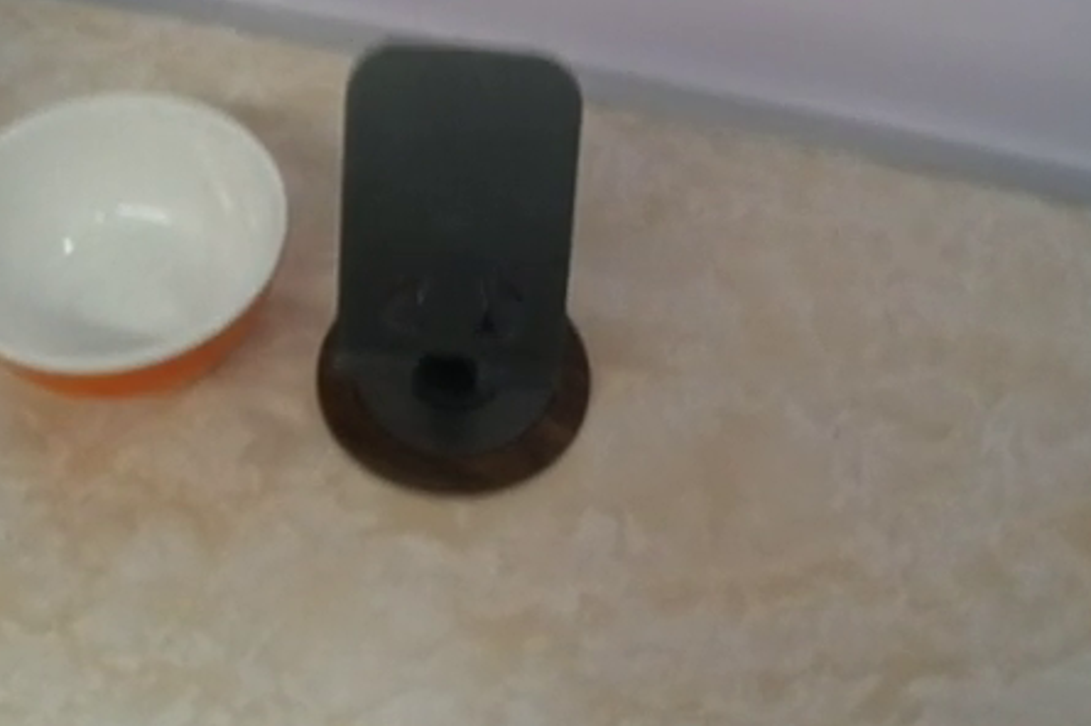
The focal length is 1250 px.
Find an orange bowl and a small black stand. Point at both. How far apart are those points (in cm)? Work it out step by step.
Orange bowl: at (106, 241), depth: about 42.6 cm
Small black stand: at (427, 388), depth: about 41.6 cm
Offset in the image plane: about 12.6 cm
Depth offset = 42.6 - 41.6 = 1.0 cm
Distance = sqrt(offset in the image plane^2 + depth offset^2) = sqrt(12.6^2 + 1.0^2) = 12.6 cm
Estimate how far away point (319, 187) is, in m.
0.485
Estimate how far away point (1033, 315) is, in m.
0.485
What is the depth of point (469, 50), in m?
0.344
